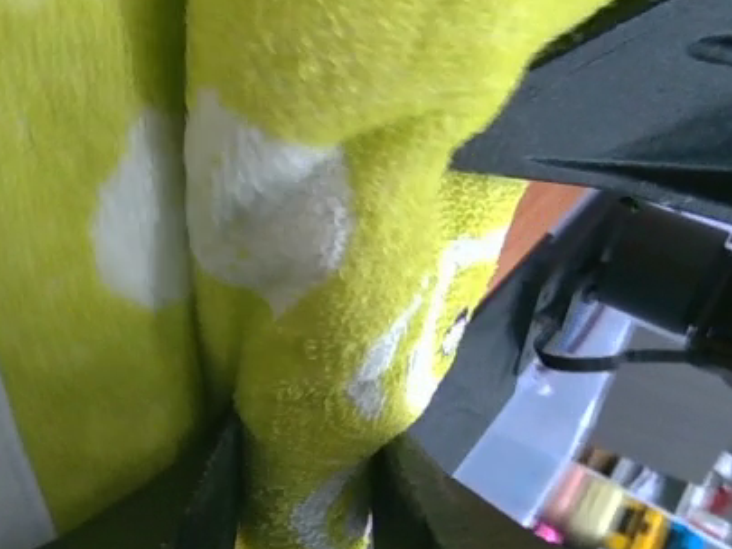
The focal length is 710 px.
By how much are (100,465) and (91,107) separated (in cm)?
5.9

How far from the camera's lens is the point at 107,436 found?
0.351 feet

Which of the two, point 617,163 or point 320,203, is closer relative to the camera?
point 320,203

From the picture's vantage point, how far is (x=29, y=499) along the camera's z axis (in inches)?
4.18

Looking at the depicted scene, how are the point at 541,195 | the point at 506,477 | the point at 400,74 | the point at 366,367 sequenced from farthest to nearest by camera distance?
the point at 506,477 > the point at 541,195 > the point at 366,367 > the point at 400,74

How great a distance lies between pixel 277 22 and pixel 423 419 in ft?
0.805

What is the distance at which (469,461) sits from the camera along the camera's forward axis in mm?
404

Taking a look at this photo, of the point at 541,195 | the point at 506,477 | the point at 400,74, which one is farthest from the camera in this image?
the point at 506,477

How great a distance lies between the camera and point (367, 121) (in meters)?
0.084

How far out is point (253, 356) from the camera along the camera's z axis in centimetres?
11.1

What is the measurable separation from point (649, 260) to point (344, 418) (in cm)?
32.3

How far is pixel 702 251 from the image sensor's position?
0.382 m

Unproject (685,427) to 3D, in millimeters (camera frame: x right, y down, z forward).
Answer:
(1039, 501, 2338)

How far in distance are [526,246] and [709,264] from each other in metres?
0.115

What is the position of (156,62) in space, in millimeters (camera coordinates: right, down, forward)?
(-26, -26, 88)

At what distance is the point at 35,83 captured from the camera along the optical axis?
2.95 inches

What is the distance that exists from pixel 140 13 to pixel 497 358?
304 mm

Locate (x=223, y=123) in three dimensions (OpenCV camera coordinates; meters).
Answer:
(-0.018, -0.018, 0.087)

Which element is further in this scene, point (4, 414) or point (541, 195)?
point (541, 195)

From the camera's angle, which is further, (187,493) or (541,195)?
(541,195)

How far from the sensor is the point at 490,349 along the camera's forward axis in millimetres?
347

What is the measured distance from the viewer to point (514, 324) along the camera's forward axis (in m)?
0.365

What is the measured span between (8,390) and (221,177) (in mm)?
42
